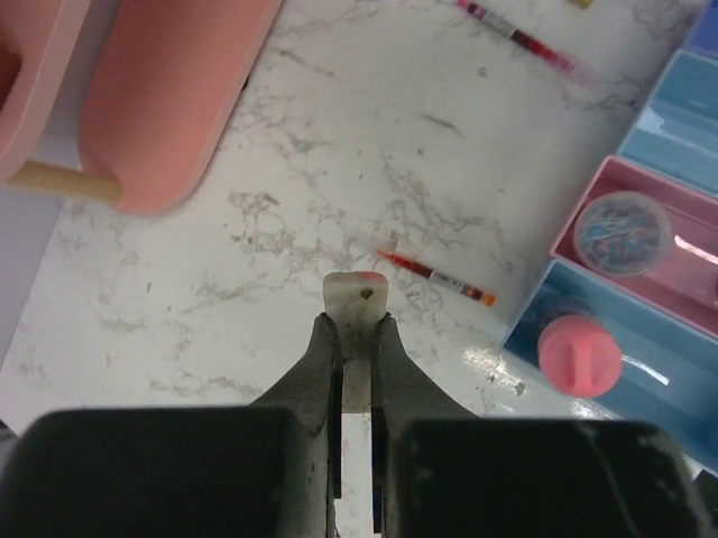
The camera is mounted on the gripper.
If you stretched a string from the surface at [265, 167] straight to the surface at [118, 294], how long would it be? A rough figure will do. Just about 0.24 m.
Quick sanity check: the surface at [486, 194] more than 0.2 m out from the camera? Yes
Farther one, the surface at [288, 116] or the surface at [631, 258]? Probably the surface at [288, 116].
